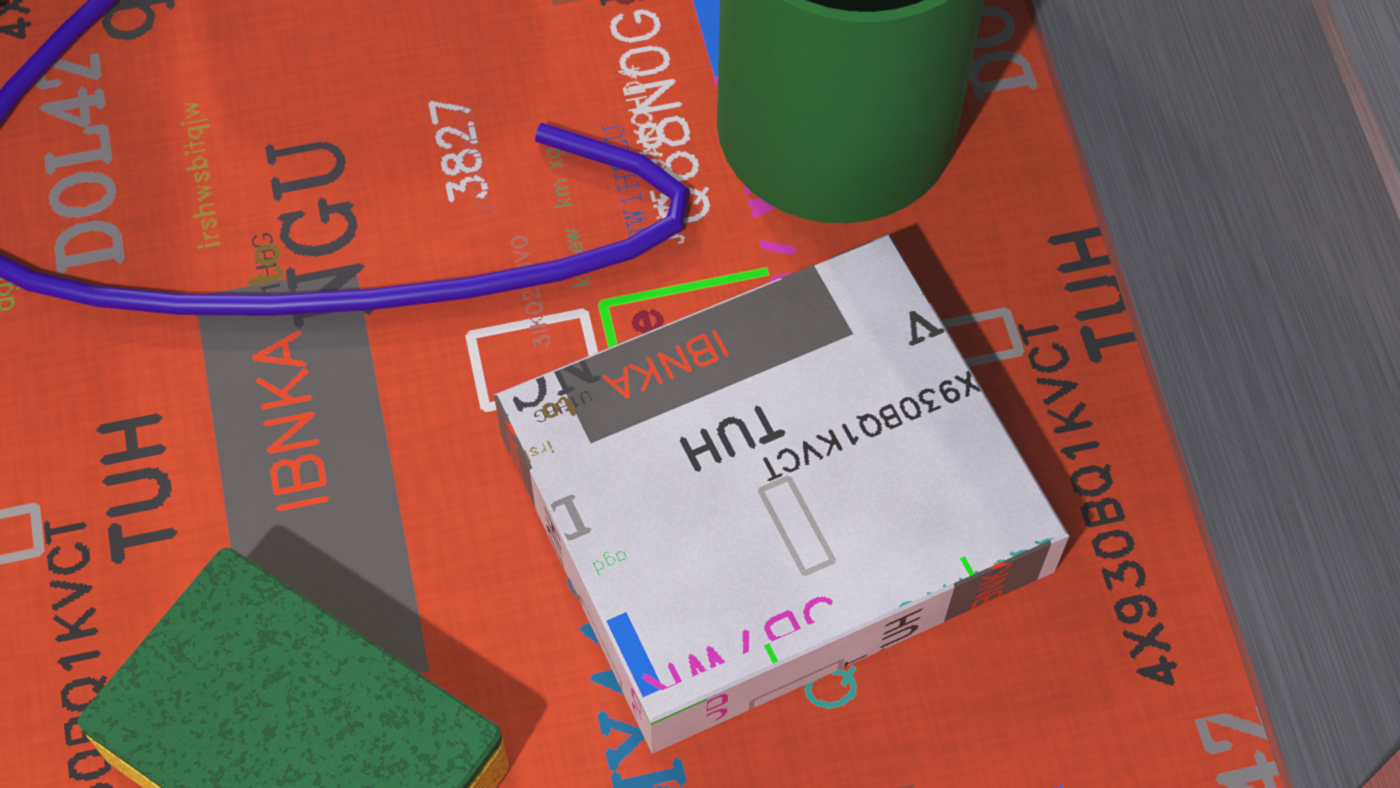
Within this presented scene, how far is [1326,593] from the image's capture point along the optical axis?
0.54 metres

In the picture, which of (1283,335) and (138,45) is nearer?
(1283,335)

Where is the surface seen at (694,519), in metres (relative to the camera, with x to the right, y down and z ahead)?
(-0.001, 0.031, 0.531)

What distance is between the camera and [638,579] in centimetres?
52.4

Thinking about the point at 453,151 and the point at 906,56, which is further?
the point at 453,151

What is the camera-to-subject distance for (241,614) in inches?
20.26

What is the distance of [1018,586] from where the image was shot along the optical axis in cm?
54.8

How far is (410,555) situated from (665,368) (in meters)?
0.08

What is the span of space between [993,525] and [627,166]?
15.4 cm

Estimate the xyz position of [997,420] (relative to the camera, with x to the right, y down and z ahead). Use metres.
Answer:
(0.076, 0.007, 0.544)

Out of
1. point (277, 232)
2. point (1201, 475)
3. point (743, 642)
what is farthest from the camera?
point (277, 232)

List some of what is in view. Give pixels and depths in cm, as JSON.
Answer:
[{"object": "sponge", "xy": [280, 700], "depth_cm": 50.5}]

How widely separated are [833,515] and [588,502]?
6.1cm

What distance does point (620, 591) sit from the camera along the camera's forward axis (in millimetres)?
522

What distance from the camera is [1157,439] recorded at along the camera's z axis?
570 millimetres

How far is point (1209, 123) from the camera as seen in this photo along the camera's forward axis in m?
0.61

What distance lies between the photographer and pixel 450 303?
588mm

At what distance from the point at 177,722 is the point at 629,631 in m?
0.11
